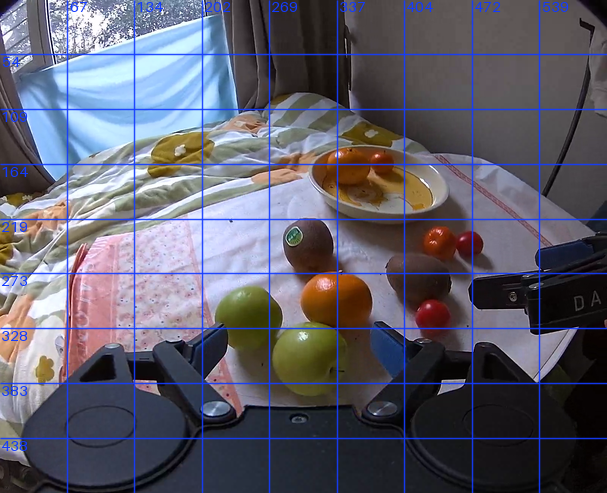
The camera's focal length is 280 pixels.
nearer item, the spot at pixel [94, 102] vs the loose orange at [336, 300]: the loose orange at [336, 300]
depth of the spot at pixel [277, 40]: 0.949 m
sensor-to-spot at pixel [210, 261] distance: 0.308 m
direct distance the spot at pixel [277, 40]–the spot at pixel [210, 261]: 1.168 m
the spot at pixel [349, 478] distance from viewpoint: 0.041 m
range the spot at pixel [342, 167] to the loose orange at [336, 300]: 0.222 m
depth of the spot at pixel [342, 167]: 0.365 m
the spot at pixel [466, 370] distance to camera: 0.082 m
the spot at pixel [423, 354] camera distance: 0.089 m
